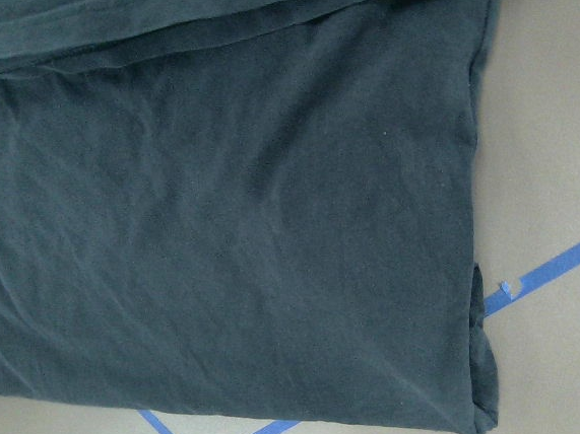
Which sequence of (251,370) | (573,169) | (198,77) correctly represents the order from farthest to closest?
(251,370) > (198,77) > (573,169)

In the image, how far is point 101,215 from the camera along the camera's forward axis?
0.302 metres

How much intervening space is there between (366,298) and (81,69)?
212mm

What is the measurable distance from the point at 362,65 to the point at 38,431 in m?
0.390

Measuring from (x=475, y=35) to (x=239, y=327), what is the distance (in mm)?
210

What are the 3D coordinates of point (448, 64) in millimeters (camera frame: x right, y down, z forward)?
(75, -73, 225)

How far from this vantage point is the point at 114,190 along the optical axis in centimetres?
29.3

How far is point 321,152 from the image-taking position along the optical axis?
0.252 meters

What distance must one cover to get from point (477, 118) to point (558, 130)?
1.43 inches

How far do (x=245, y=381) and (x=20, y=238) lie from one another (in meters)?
0.185

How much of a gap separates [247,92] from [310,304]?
126 millimetres

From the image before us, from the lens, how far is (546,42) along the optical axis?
21.4cm

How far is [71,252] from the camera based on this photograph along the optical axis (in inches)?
12.51

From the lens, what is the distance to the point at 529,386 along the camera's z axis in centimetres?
26.7

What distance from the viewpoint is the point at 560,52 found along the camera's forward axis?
0.214 m

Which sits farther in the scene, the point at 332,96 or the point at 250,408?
the point at 250,408

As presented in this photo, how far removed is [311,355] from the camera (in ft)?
0.939

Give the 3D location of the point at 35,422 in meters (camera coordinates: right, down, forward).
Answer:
(-0.214, 0.173, 0.388)

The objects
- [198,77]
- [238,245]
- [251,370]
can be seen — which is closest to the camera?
[198,77]

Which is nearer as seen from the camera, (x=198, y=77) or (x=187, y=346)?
(x=198, y=77)

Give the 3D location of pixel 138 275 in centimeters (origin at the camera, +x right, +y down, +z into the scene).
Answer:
(-10.0, 3.9, 30.8)

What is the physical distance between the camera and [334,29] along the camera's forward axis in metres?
0.234
